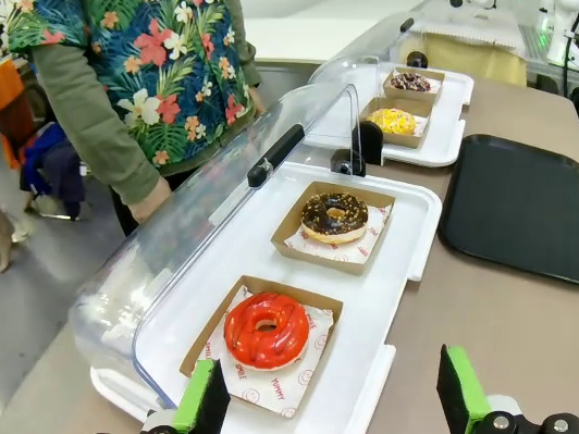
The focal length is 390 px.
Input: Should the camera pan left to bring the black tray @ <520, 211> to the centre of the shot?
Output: No.
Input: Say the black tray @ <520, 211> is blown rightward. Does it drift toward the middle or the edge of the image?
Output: The edge.
